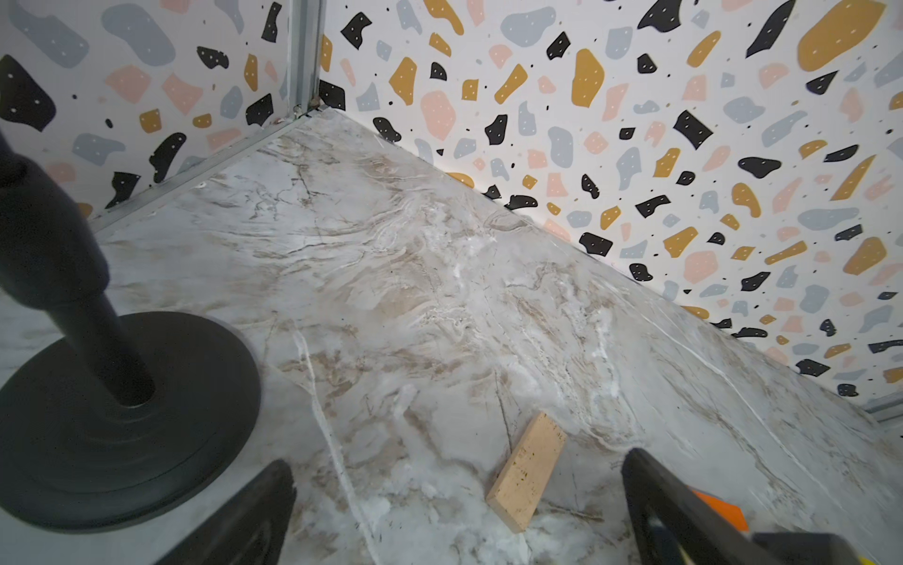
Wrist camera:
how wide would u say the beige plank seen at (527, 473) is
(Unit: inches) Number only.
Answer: 1.4
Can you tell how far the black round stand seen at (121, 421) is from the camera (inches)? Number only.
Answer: 6.5
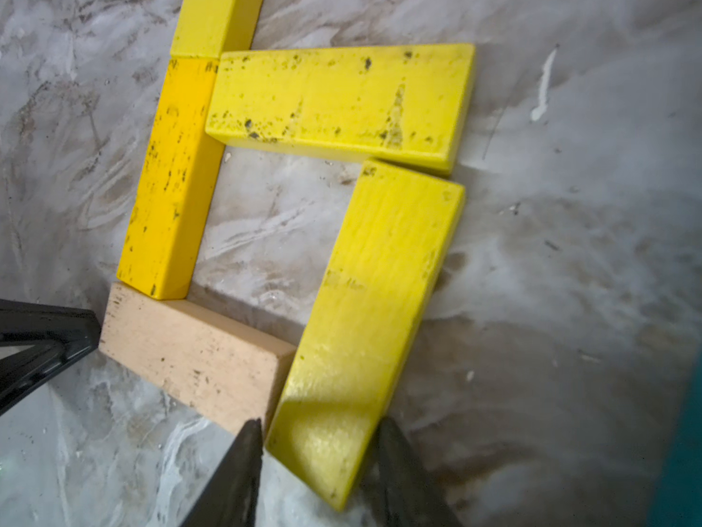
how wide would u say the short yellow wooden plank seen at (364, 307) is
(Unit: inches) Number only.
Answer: 1.2
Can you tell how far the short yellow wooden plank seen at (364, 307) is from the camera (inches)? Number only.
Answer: 3.6
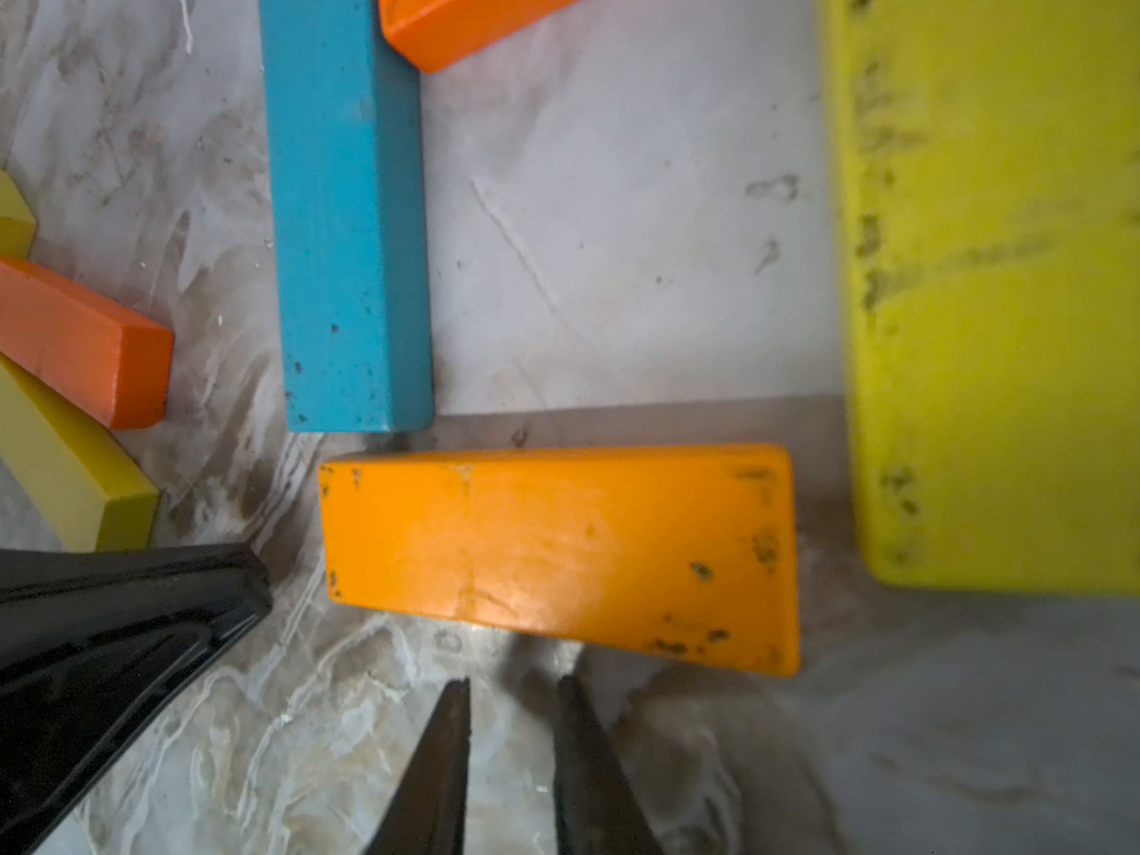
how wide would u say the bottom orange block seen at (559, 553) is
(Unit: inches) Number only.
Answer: 1.1
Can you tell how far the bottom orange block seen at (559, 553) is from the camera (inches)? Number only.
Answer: 3.1
